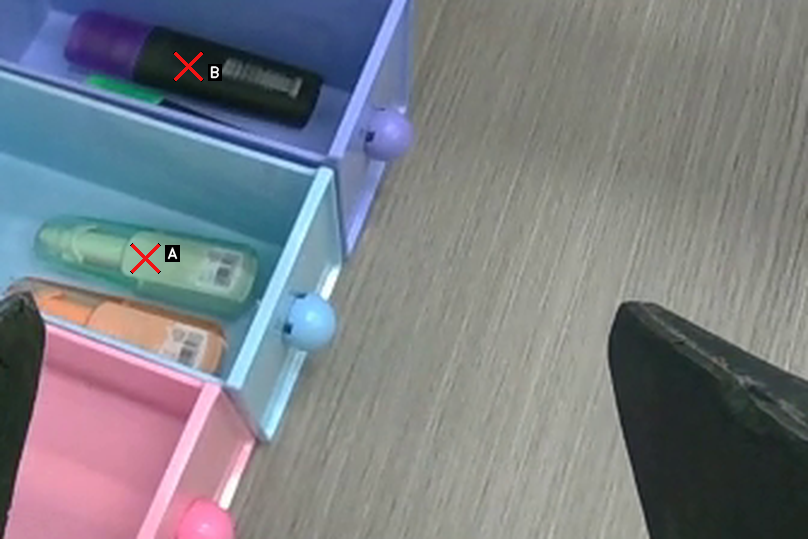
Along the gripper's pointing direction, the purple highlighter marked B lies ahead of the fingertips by 8.1 inches.
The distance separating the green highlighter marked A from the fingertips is 8.2 inches.
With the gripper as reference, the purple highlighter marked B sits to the left.
